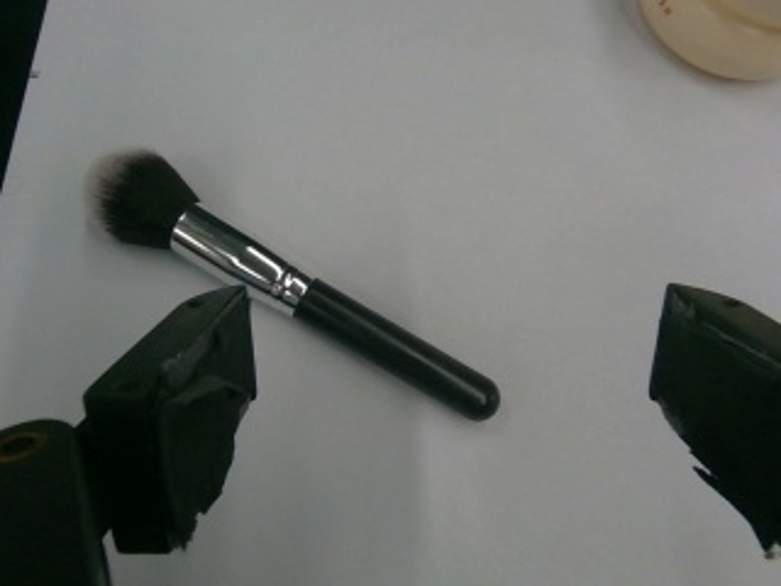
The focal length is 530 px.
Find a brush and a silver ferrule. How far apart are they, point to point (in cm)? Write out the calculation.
Brush: at (145, 203), depth ≈ 18.5 cm
Silver ferrule: at (213, 245), depth ≈ 18.7 cm
Difference in the image plane ≈ 2.8 cm
Depth difference = 18.7 − 18.5 = 0.2 cm
Distance = √(difference in the image plane² + depth difference²) = √(2.8² + 0.2²) = 2.8 cm
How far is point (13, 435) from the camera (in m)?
0.066
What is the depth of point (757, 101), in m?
0.266
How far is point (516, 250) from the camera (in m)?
0.223
